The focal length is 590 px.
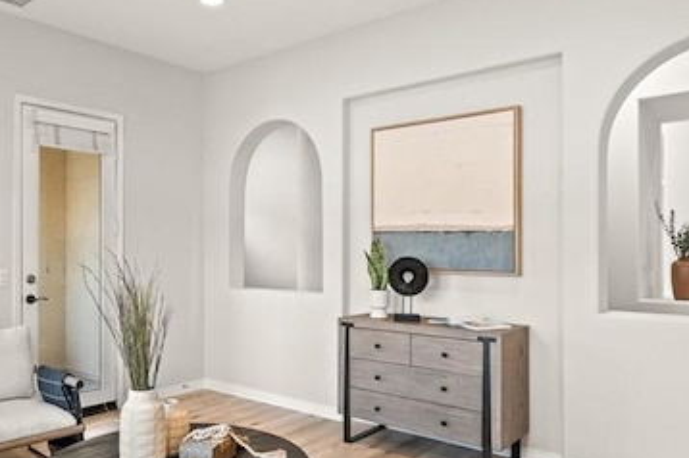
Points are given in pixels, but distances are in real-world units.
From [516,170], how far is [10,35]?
138 inches

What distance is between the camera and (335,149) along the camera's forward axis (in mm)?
4501

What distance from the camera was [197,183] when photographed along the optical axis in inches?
208

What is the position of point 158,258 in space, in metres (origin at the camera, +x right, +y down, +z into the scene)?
(-1.61, 0.26, 4.89)

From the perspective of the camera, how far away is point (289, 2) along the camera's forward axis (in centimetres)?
397

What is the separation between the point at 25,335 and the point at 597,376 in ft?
11.0

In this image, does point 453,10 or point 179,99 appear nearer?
point 453,10

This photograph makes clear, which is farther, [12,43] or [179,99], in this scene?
[179,99]

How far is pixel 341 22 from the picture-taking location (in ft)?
14.2

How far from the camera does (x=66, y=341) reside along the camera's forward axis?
15.5ft

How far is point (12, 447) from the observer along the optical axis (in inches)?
109

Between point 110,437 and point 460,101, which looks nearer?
point 110,437

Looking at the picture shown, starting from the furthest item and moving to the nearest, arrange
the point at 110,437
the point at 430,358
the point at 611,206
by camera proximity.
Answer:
the point at 611,206 → the point at 430,358 → the point at 110,437

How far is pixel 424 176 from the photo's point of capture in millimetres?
4116

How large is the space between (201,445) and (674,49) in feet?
10.0

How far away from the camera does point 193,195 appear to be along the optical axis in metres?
5.24

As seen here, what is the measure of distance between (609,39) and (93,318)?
13.4 feet

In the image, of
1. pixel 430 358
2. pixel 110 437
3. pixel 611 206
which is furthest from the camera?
pixel 611 206

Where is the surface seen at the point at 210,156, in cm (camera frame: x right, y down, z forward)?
(-124, -65, 530)

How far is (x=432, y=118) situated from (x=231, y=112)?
75.6 inches

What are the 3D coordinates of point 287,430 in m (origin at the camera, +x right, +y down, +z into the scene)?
(-0.42, 1.46, 4.13)

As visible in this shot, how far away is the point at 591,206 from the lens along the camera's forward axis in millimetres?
3457

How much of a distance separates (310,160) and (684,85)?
10.3 feet
